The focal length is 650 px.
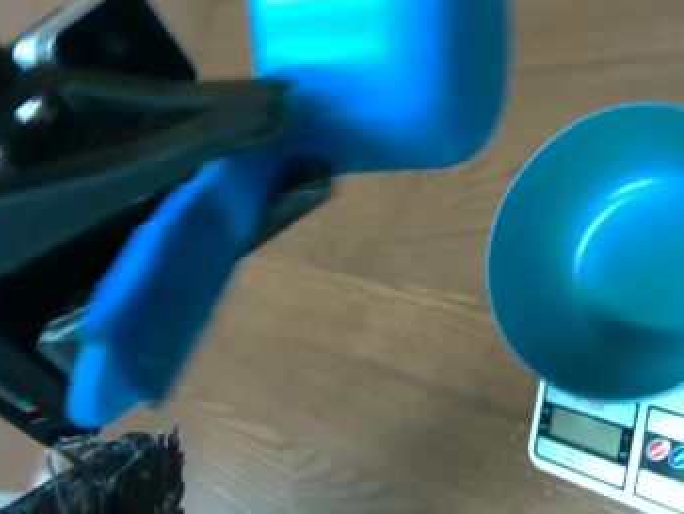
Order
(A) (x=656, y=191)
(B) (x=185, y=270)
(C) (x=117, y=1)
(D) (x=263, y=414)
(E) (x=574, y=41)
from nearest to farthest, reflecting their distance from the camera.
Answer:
(B) (x=185, y=270) → (C) (x=117, y=1) → (A) (x=656, y=191) → (E) (x=574, y=41) → (D) (x=263, y=414)

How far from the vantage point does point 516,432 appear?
46.3 centimetres

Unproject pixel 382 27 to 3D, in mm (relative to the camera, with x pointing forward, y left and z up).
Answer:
(144, -9, 51)

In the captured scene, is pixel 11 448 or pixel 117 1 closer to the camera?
pixel 117 1

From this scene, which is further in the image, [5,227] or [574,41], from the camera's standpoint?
[574,41]

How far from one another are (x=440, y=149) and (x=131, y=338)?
3.37 inches

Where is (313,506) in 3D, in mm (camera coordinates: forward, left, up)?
(594, 22, -220)

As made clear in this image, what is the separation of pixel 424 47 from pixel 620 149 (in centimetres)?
27.9

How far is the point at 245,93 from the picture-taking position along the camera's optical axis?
15.0cm

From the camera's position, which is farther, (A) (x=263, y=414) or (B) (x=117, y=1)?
(A) (x=263, y=414)

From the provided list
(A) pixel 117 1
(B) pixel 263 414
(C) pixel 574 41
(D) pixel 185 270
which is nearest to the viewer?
(D) pixel 185 270

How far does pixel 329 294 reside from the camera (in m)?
0.656

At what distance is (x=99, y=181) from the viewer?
0.469 ft

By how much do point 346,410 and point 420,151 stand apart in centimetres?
46.1

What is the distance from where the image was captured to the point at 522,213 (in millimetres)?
402

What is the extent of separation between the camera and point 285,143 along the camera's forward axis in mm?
165

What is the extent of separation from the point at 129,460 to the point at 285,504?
57.3 cm

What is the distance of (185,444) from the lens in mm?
764

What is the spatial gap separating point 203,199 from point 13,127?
5.0 centimetres

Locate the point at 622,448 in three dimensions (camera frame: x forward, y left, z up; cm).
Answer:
(38.6, -17.4, -12.0)

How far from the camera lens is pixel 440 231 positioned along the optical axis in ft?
1.867

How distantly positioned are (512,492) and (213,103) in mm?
391

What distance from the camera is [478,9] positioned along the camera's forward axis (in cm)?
15.7
